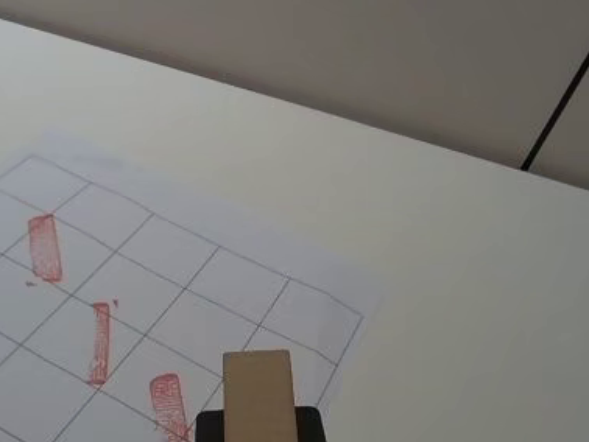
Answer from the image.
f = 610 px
[INFO] farther target (point (370, 383), the stamp at (259, 436)): Point (370, 383).
[INFO] camera depth of point (504, 400): 11.4 in.
[INFO] the stamp at (259, 436) distance from point (437, 72): 12.3 in.
